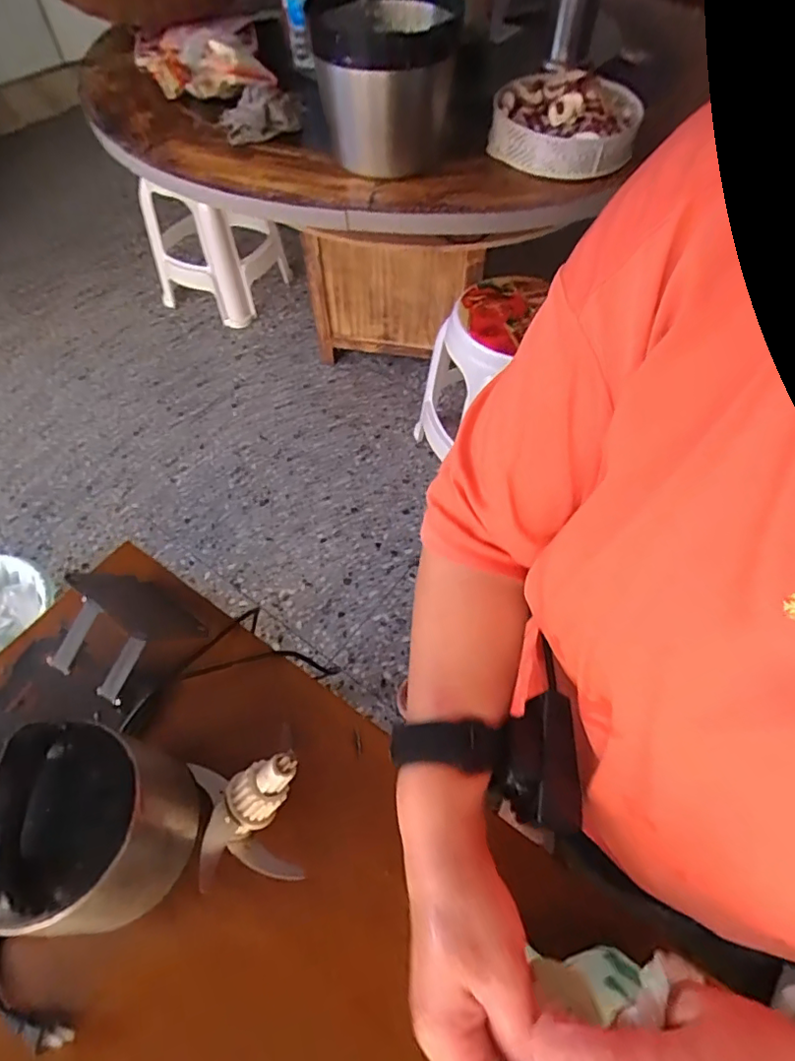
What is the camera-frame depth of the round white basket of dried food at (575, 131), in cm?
88.4
